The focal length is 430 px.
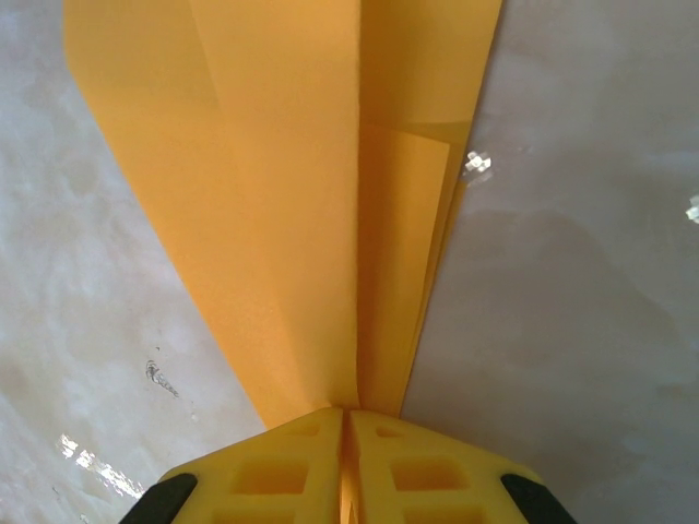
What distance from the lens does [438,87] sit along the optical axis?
0.211 feet

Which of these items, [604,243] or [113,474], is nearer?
[604,243]

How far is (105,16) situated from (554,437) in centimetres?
12.0

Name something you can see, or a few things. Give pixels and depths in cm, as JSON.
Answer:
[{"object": "folded paper", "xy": [272, 218], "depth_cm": 8.3}]

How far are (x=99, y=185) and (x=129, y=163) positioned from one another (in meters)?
0.014

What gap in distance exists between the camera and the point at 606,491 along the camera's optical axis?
7.1cm

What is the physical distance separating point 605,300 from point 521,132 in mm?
29

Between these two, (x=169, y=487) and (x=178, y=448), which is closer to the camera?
(x=169, y=487)

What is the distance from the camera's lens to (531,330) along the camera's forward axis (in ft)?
0.231

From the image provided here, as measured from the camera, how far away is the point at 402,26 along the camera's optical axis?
64 millimetres

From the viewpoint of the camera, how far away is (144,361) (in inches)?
4.48

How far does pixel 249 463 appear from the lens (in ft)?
0.225

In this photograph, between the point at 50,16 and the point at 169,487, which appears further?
the point at 50,16

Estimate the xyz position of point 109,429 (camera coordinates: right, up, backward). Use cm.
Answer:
(-7.3, -4.9, -12.8)

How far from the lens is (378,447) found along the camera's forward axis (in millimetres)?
72

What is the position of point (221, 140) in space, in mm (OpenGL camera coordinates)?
(-25, 25, -84)

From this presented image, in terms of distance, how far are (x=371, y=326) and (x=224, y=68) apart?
0.181ft

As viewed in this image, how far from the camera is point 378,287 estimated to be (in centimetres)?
7.6
